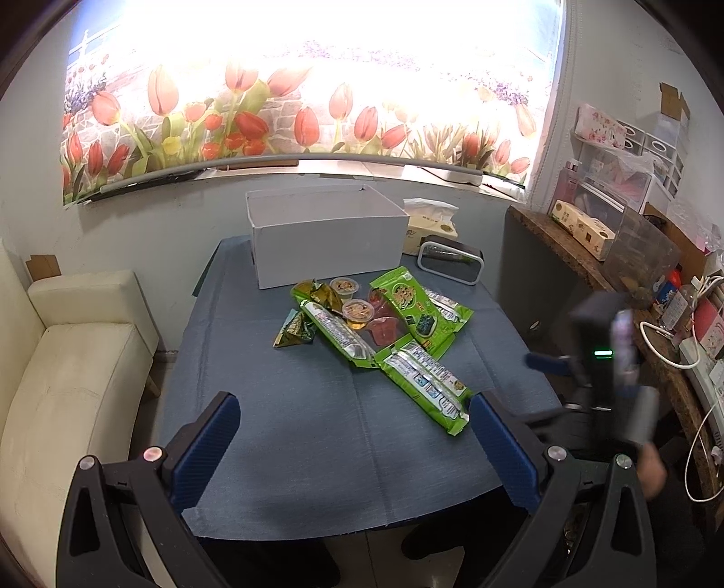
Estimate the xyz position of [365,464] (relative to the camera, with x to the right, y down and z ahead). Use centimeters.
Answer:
(0.9, 16.7, 27.5)

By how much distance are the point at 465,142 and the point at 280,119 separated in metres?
0.51

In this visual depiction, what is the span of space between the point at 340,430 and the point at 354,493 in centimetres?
7.7

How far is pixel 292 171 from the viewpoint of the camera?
0.64 metres

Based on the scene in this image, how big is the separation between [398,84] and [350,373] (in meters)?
0.66

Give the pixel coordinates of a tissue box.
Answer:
(430, 226)

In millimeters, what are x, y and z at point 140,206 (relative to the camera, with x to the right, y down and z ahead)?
(-613, -300, 568)

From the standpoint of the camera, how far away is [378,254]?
53.0 cm

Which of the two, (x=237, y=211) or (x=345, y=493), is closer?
(x=345, y=493)

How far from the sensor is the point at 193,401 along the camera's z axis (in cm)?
29.5

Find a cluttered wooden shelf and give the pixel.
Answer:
[634,272]

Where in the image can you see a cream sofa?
(68, 371)

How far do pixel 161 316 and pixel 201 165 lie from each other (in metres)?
0.60

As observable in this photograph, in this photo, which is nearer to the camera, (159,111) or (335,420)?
(335,420)

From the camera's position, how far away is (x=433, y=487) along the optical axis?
25.9 centimetres

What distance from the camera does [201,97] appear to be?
0.41 m

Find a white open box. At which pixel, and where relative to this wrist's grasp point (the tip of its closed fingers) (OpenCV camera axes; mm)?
[326, 235], offset (-52, -164, 325)

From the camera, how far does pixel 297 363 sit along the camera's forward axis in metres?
0.37

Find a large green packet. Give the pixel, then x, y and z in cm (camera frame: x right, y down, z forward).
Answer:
[407, 303], at (7.6, -1.4, 41.6)

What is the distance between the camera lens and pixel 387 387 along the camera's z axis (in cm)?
35.6

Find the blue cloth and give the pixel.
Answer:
(281,421)

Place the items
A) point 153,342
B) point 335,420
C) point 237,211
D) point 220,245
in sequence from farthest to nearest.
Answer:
point 153,342, point 237,211, point 220,245, point 335,420

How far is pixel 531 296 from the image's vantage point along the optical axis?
3.624 ft
